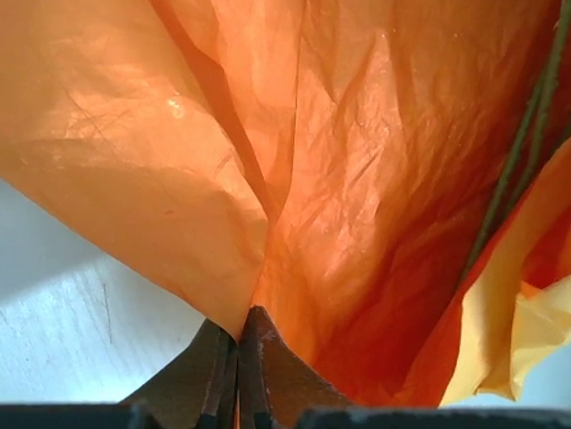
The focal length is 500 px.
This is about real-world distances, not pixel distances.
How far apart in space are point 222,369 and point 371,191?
135 mm

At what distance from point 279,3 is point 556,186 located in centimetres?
12.4

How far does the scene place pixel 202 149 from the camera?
0.172m

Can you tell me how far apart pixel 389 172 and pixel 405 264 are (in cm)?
4.5

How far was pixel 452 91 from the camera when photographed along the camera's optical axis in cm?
22.2

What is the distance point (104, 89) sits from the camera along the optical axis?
153 mm

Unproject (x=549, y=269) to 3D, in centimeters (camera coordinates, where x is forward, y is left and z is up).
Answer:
(20.1, -10.2, -2.2)

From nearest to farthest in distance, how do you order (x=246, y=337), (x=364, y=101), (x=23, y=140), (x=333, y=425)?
(x=333, y=425), (x=246, y=337), (x=23, y=140), (x=364, y=101)

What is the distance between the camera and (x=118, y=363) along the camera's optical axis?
0.594 ft

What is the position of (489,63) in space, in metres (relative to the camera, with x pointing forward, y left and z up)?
(0.228, -0.087, 0.064)

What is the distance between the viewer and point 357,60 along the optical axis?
0.651 feet

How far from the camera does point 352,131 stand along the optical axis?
0.203 metres

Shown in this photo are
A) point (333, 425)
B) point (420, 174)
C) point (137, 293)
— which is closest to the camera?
point (333, 425)

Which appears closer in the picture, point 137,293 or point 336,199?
point 137,293

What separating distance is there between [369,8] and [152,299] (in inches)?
5.33

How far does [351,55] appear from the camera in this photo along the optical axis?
19.7cm

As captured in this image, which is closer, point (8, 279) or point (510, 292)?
point (8, 279)

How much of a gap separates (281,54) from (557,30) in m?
0.128

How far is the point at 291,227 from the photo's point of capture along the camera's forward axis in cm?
19.7

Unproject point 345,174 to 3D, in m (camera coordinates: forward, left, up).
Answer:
(0.205, -0.023, 0.015)

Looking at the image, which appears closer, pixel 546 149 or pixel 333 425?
pixel 333 425

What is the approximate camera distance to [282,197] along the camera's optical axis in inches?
7.53

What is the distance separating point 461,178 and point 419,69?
55 millimetres
